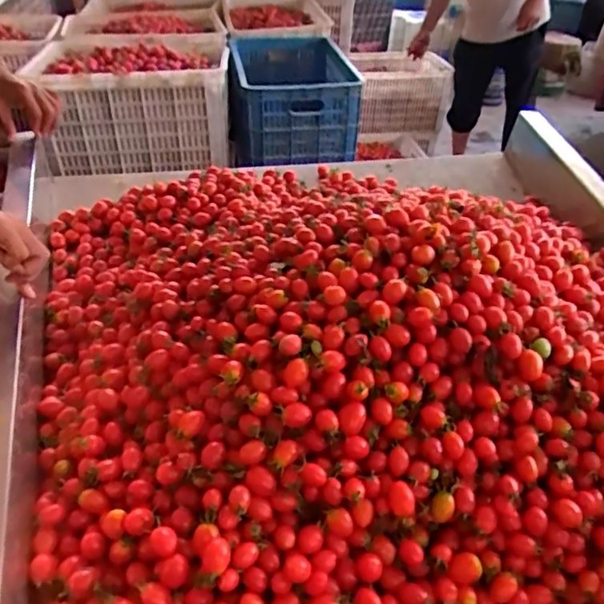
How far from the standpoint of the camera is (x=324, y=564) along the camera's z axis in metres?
0.536

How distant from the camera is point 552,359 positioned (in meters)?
0.651

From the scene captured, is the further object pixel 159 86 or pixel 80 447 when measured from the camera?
pixel 159 86

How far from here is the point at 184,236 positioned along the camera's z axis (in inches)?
36.59

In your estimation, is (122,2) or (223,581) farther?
(122,2)

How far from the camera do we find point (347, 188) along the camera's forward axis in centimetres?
114.7

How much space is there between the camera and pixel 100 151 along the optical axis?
150.6 centimetres

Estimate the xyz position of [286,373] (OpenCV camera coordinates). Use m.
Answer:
(-0.017, 0.076, 0.596)

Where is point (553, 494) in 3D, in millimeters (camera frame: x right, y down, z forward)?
(265, 203, 591)

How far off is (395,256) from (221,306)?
223 mm

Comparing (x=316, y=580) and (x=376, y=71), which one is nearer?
(x=316, y=580)

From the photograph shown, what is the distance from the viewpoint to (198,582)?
1.709ft

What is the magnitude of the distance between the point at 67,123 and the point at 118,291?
2.682ft

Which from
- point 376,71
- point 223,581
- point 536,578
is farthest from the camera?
point 376,71

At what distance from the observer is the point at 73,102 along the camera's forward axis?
4.741 feet

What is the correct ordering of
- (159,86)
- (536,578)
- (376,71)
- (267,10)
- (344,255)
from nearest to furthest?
(536,578), (344,255), (159,86), (267,10), (376,71)

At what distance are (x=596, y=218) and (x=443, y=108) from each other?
177.7 cm

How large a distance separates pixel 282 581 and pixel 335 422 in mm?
155

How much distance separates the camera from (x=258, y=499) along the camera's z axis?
1.821ft

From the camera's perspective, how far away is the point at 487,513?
57.8 cm

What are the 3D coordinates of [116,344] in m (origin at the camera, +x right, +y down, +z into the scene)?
(-0.246, 0.057, 0.744)

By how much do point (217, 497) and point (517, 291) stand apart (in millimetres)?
426

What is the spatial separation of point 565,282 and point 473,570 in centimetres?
42.4
